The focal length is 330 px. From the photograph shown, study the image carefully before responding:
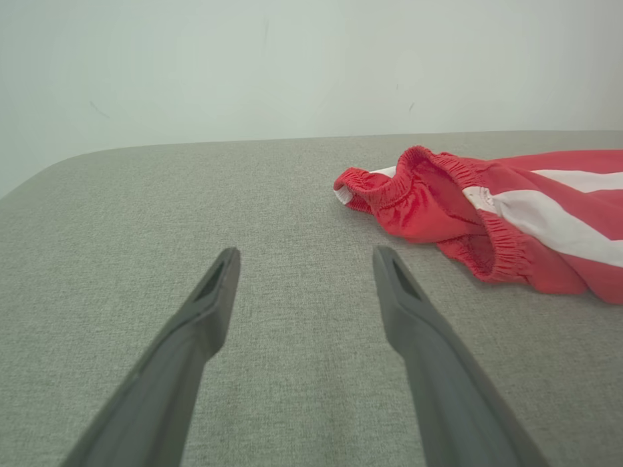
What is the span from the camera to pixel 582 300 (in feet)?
0.708

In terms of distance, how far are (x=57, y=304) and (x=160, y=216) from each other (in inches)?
4.31

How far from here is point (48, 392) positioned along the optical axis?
16.7 centimetres

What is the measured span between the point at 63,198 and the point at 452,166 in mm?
385

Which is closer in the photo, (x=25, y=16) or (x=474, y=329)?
(x=474, y=329)

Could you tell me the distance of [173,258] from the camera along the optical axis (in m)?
0.248

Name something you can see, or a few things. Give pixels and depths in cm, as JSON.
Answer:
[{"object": "garment", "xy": [543, 214], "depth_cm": 20.8}]

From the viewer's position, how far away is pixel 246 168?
0.370m

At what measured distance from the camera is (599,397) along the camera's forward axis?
0.169 m

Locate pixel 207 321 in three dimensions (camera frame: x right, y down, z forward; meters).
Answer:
(-0.026, 0.022, 0.080)

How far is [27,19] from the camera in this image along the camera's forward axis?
0.506 m

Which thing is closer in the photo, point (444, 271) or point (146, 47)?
point (444, 271)

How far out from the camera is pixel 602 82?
648 millimetres

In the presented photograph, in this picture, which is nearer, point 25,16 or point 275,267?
point 275,267

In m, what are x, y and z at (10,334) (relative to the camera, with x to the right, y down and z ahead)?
(-0.197, 0.066, 0.195)

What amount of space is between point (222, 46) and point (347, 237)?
47.9 cm

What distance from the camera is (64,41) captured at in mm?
530

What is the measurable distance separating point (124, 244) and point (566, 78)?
0.823m
